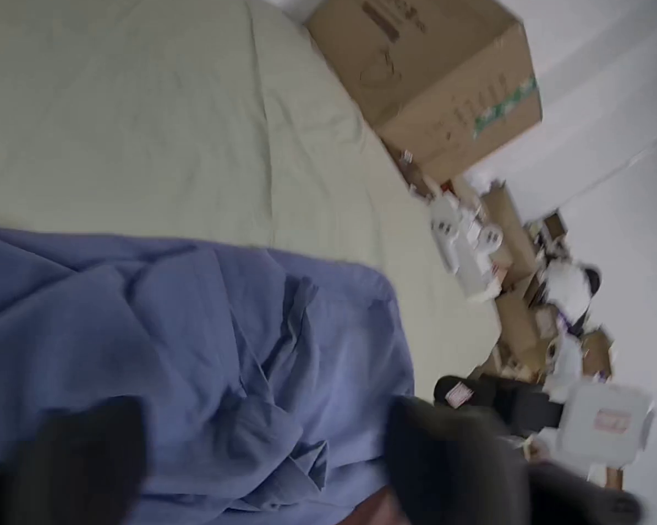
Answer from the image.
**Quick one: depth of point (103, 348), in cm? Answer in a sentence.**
Point (103, 348) sits 12.6 cm from the camera.

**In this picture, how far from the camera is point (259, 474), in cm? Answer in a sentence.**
The distance between the lens and point (259, 474) is 15.5 cm.

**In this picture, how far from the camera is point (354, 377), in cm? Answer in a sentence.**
Point (354, 377) sits 28.7 cm from the camera.

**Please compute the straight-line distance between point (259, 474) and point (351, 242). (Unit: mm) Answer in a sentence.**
A string stretched from point (259, 474) to point (351, 242) would measure 288 mm.

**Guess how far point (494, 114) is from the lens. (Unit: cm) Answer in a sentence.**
Measured from the camera, point (494, 114) is 76.1 cm away.

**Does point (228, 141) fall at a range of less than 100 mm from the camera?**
no

